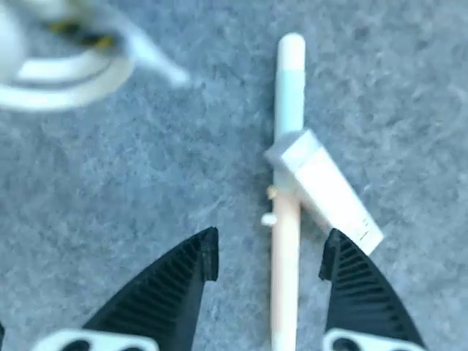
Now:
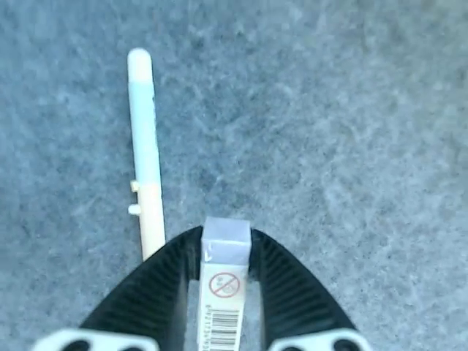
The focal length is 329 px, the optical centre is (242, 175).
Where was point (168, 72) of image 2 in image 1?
[324, 62]
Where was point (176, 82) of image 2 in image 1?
[331, 75]
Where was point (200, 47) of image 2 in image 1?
[363, 37]
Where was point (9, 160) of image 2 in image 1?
[127, 148]
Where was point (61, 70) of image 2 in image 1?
[201, 51]
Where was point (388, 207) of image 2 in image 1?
out of view
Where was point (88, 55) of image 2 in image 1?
[234, 36]
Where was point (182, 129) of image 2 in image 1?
[329, 130]
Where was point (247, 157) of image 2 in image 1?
[400, 167]
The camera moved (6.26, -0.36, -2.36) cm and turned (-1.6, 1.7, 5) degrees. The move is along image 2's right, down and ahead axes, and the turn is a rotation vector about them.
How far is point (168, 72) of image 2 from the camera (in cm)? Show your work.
Match in image 1: (324, 62)
Lens distortion: small
With the camera's turn undone = (324, 62) rotated by (1.6, -1.7, -5) degrees = (304, 46)
Disparity in x = 304 - 168 = 136 px
Pixels from centre = 304 - 242 = 62 px
Depth = (focal length * move right - pixels from centre * move ahead) / disparity = (329 * 6.26 - 62 * (-2.36)) / 136 = (2059.54 - (-146.32)) / 136 = 2205.86 / 136 = 16.2 cm
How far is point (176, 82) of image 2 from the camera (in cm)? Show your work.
Match in image 1: (331, 75)
Lens distortion: small
With the camera's turn undone = (331, 75) rotated by (1.6, -1.7, -5) degrees = (312, 59)
Disparity in x = 312 - 176 = 136 px
Pixels from centre = 312 - 242 = 70 px
Depth = (focal length * move right - pixels from centre * move ahead) / disparity = (329 * 6.26 - 70 * (-2.36)) / 136 = (2059.54 - (-165.2)) / 136 = 2224.74 / 136 = 16.4 cm
